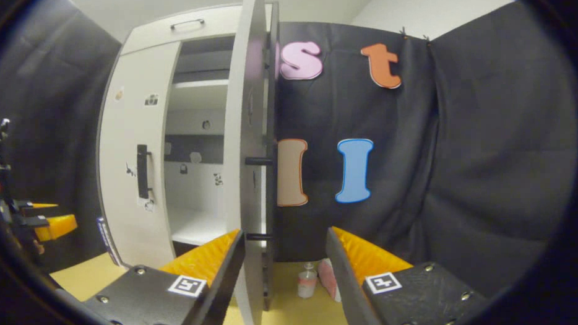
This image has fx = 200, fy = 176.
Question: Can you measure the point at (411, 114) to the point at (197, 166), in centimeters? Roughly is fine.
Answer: Around 98 cm, point to point.

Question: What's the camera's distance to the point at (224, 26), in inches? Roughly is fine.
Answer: Somewhere near 16 in.

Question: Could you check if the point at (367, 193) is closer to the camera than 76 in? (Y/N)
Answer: Y

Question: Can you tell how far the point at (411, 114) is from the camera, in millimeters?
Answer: The camera is 796 mm from the point at (411, 114).

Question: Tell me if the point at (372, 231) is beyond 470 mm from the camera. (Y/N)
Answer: Y

